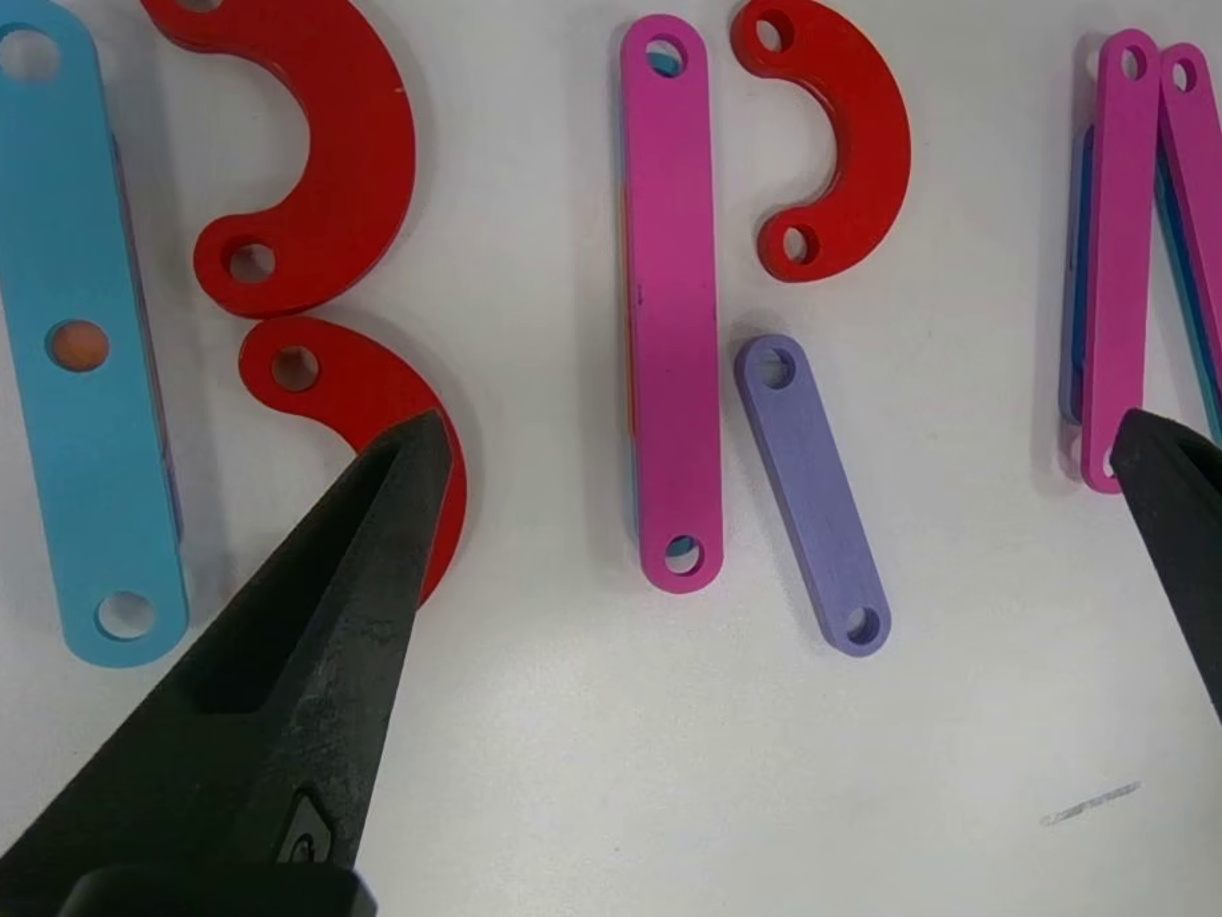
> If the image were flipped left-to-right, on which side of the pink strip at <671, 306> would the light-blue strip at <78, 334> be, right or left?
Right.
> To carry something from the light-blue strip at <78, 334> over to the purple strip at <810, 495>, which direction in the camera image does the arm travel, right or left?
Right.
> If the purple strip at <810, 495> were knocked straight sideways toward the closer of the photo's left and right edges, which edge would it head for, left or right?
Right.
